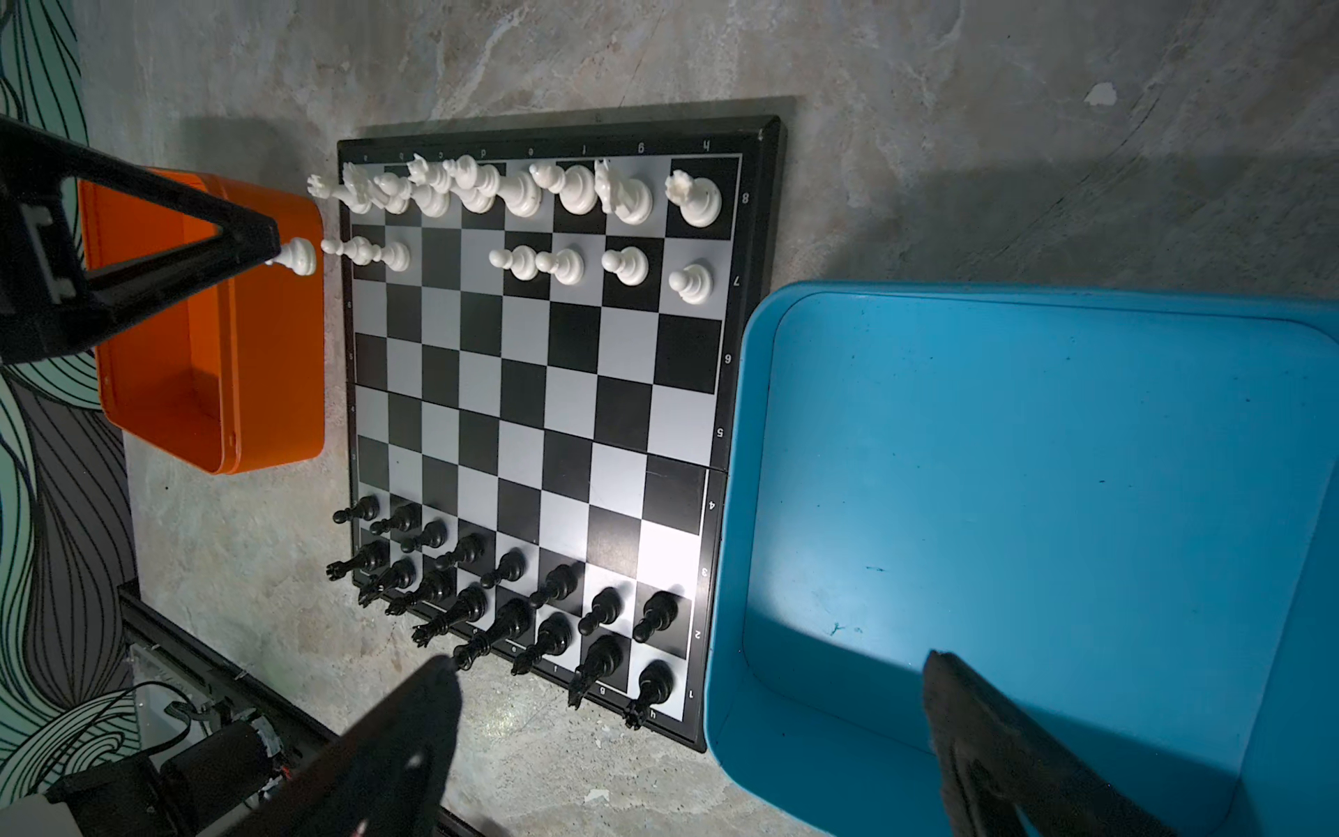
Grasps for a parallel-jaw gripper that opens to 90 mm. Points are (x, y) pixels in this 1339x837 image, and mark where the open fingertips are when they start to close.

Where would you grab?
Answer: [[527, 587], [587, 585]]

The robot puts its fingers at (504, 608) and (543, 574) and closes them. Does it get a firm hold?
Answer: No

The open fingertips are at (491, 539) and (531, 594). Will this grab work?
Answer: Yes

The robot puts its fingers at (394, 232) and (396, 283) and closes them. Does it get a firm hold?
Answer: Yes

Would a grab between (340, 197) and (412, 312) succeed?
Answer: No

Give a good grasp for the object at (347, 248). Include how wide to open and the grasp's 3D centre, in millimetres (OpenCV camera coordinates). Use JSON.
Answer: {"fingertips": [[338, 229], [416, 279]], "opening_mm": 74, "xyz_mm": [-188, -89, 283]}

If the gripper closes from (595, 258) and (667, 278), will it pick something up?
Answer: Yes

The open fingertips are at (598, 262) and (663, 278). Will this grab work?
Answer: Yes

